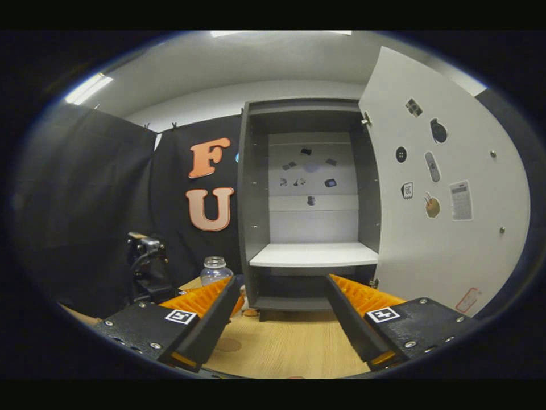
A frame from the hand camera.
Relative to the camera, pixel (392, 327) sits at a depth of 4.9 cm.
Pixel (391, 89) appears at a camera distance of 25.1 cm.
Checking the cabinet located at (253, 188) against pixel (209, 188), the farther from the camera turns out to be pixel (209, 188).
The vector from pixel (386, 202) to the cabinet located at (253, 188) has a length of 39.6 cm.
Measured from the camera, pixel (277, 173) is 79.8 cm away.
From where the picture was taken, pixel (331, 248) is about 63.0 cm away.
